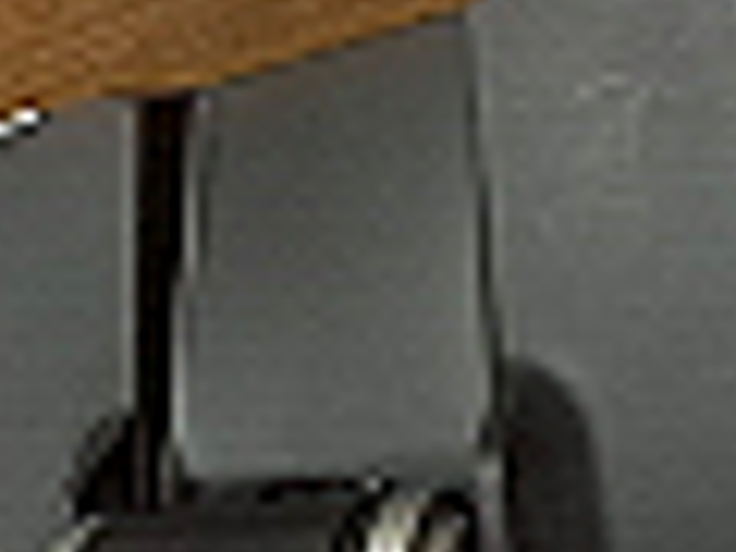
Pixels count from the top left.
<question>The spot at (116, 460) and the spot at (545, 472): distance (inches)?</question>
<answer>~8.8 inches</answer>
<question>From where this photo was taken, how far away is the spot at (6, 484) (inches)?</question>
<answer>~22.8 inches</answer>
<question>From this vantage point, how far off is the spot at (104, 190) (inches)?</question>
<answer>~23.6 inches</answer>
